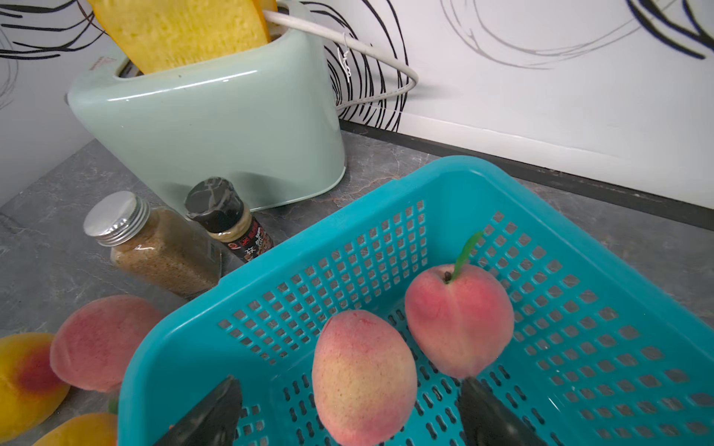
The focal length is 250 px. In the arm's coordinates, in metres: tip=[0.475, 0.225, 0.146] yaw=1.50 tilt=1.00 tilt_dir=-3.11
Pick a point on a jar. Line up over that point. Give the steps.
Jar: at (164, 249)
Going straight down, the gripper lands at: (366, 369)
Offset right in the image ~ -0.172 m
Offset up in the image ~ 0.083 m
Image right, in the arm's axes = (cos(yaw), sin(yaw)) = (cos(1.50), sin(1.50)) = (0.071, 0.997)
Image up, in the arm's axes = (-sin(yaw), cos(yaw)) = (-0.997, 0.071)
Move = offset right * image right + offset up * image up = -0.172 * (0.071, 0.997) + 0.083 * (-0.997, 0.071) = (-0.095, -0.166) m
Goal = tip + move = (0.475, 0.225) + (-0.095, -0.166) = (0.380, 0.059) m
Length of the move = sqrt((-0.095)**2 + (-0.166)**2) = 0.191 m
Lined up already (within 0.02 m)? 0.191 >= 0.02, so no
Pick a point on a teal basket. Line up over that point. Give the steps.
Teal basket: at (601, 372)
Going straight down, the gripper lands at: (366, 369)
Offset right in the image ~ 0.140 m
Offset up in the image ~ 0.000 m
Image right, in the arm's axes = (cos(yaw), sin(yaw)) = (cos(1.50), sin(1.50)) = (0.071, 0.997)
Image up, in the arm's axes = (-sin(yaw), cos(yaw)) = (-0.997, 0.071)
Move = offset right * image right + offset up * image up = 0.140 * (0.071, 0.997) + 0.000 * (-0.997, 0.071) = (0.010, 0.140) m
Goal = tip + move = (0.475, 0.225) + (0.010, 0.140) = (0.485, 0.365) m
Length of the move = sqrt(0.010**2 + 0.140**2) = 0.140 m
Lined up already (within 0.02 m)? 0.140 >= 0.02, so no
